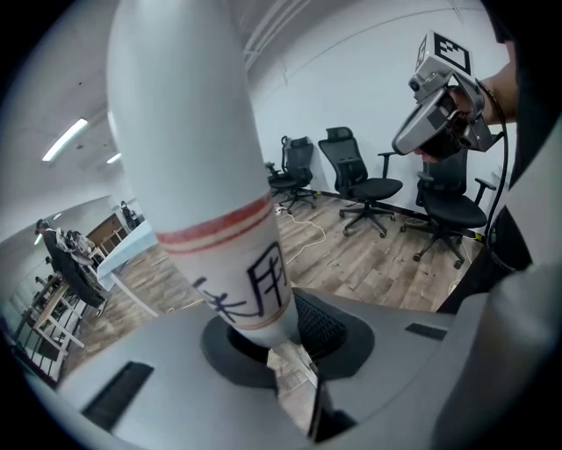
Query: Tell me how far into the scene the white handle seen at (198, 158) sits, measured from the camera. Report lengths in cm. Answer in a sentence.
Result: The camera is 2.8 cm from the white handle seen at (198, 158).
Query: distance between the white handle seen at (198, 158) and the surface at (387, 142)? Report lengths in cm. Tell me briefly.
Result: Straight line: 176.4 cm.
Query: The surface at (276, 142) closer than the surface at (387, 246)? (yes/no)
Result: no
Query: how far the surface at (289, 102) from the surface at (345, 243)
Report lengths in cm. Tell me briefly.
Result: Around 240.3 cm.
